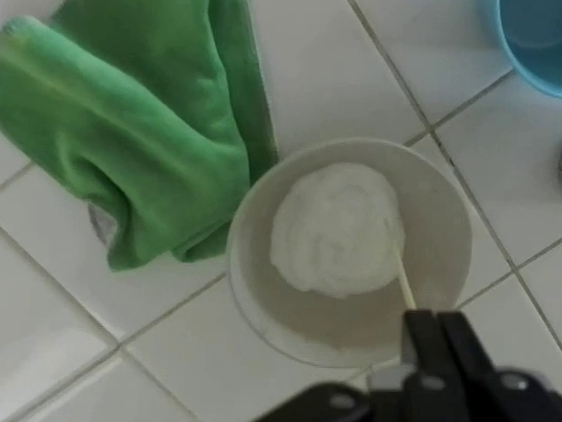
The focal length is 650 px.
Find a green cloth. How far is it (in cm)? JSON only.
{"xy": [123, 84], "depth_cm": 30.4}
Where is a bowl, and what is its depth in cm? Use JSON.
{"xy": [336, 333], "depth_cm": 36.7}
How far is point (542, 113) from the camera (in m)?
0.37
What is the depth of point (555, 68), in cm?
33.1
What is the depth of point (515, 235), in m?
0.40
